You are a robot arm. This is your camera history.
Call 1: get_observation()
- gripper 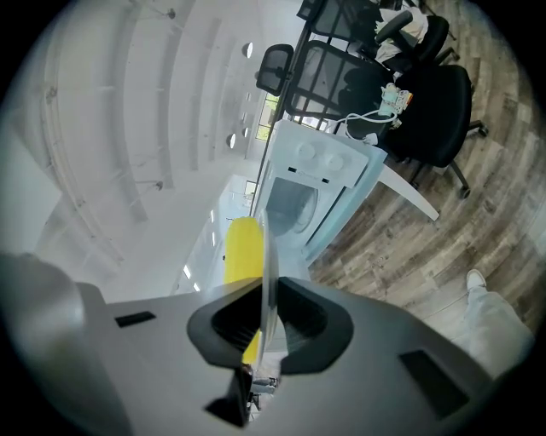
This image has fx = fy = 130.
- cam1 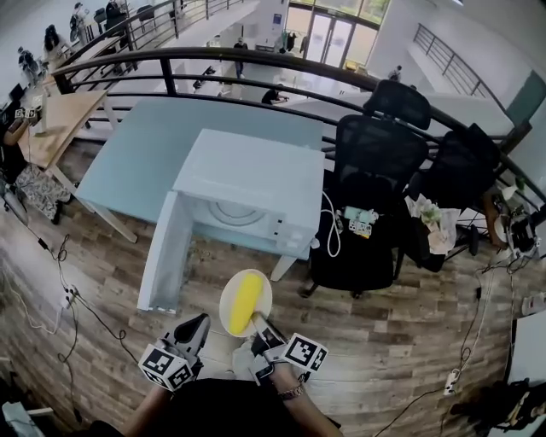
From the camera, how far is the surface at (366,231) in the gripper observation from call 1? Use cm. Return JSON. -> {"answer_cm": 96.1}
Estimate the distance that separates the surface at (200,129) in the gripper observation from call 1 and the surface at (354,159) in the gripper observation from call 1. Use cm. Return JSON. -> {"answer_cm": 498.0}
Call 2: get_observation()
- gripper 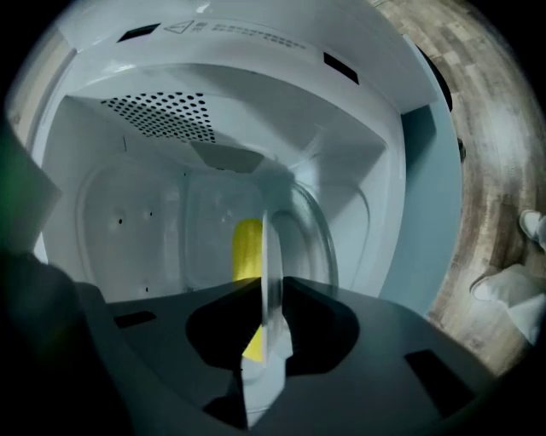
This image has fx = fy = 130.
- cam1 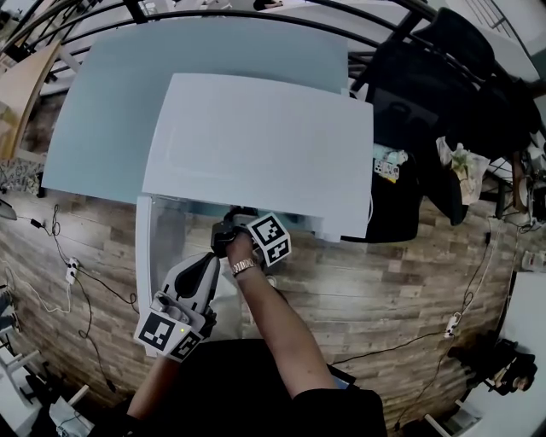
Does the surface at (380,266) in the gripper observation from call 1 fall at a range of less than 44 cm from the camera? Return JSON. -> {"answer": false}
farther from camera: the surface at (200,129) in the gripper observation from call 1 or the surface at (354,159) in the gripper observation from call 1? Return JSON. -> {"answer": "surface at (200,129) in the gripper observation from call 1"}
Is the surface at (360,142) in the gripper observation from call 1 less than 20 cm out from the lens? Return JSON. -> {"answer": false}
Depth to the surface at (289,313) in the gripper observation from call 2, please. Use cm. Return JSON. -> {"answer_cm": 8.5}
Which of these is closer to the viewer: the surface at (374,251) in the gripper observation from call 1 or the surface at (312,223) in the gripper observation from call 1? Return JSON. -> {"answer": "surface at (312,223) in the gripper observation from call 1"}
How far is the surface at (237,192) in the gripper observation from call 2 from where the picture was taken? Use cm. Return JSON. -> {"answer_cm": 22.2}
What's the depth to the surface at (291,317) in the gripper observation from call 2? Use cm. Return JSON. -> {"answer_cm": 8.2}
